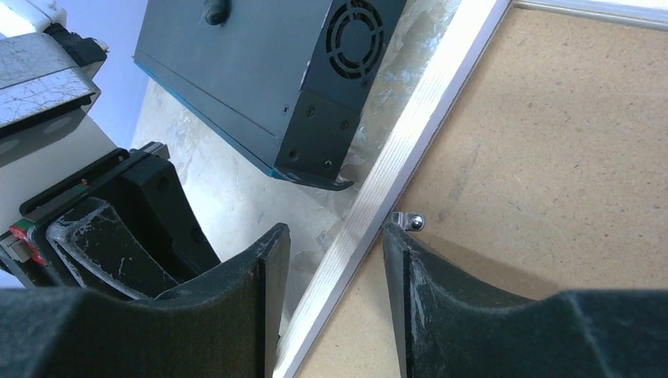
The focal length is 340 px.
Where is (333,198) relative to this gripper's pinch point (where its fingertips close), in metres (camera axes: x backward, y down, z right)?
(-0.051, -0.013, -0.002)

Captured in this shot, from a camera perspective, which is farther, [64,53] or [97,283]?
[97,283]

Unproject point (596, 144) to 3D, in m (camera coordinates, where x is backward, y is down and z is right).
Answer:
(-0.104, -0.015, 0.079)

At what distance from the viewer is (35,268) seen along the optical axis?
0.14m

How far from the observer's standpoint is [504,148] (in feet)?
0.41

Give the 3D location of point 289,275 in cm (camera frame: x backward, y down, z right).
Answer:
(-22.1, 5.2, -3.3)

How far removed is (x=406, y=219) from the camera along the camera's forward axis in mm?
148

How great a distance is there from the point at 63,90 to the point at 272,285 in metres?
0.09

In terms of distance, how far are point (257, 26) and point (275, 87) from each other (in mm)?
54

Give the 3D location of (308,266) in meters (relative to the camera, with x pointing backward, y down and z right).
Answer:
(-0.209, 0.044, -0.020)

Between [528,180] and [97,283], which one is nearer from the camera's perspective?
[528,180]

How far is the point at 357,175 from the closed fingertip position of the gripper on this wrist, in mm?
48

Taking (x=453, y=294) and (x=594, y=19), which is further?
(x=594, y=19)

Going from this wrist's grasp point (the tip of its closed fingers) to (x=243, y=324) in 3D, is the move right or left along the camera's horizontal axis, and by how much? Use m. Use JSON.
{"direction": "left", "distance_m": 0.021}

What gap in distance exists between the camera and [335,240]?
0.17m

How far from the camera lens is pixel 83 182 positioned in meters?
0.15

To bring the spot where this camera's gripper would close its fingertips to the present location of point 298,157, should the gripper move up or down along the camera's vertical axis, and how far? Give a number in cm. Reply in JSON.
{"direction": "up", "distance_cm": 3.5}

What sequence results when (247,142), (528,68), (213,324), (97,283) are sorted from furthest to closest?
(247,142) > (97,283) > (528,68) > (213,324)

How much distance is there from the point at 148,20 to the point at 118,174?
385 millimetres

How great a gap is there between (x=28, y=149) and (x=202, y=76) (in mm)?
159

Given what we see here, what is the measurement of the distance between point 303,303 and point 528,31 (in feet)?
0.51

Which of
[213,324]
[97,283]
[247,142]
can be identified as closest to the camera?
[213,324]

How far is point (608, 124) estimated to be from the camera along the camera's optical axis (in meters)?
0.10

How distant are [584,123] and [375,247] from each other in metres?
0.09

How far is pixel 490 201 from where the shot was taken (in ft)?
0.41

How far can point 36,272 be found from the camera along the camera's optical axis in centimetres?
13.8

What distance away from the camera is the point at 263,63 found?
0.636 ft
